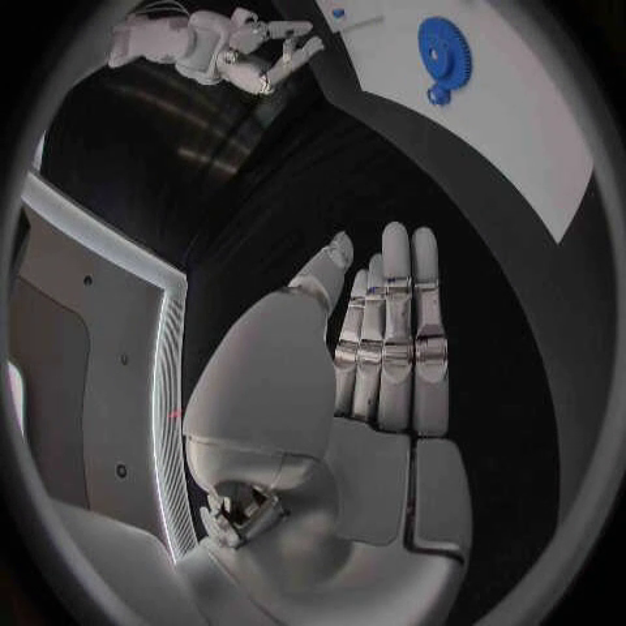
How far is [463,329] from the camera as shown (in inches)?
14.22

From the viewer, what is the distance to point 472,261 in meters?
0.38

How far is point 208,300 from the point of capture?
49.47 inches

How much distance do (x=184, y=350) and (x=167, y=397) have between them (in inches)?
15.81

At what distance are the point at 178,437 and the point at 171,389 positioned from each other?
0.37 meters

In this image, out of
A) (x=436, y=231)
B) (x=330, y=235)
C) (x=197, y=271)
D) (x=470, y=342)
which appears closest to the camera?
(x=470, y=342)

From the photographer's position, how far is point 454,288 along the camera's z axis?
1.305 ft

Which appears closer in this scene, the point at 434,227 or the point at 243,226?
the point at 434,227

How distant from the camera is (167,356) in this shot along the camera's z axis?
52.88 inches

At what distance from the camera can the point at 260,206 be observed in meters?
1.05

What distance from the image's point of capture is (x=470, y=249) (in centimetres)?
38.5

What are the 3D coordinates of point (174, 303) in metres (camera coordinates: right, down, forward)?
(-1.488, -0.096, 1.512)

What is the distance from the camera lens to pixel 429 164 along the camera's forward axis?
0.20 meters

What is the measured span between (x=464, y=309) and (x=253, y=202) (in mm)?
1270

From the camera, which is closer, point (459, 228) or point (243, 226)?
point (459, 228)

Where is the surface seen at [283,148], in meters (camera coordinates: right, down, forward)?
(-0.222, -0.911, 0.999)

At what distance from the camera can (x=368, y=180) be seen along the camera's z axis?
64.2cm

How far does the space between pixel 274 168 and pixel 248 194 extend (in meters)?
0.27

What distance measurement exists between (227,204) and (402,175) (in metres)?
1.28

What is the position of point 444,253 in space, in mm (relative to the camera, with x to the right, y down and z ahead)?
(378, -145, 435)

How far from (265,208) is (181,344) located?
1.38 metres

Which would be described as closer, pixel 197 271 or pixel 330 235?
pixel 330 235

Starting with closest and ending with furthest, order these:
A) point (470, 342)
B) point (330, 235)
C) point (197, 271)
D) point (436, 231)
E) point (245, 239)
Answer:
point (470, 342)
point (436, 231)
point (330, 235)
point (245, 239)
point (197, 271)
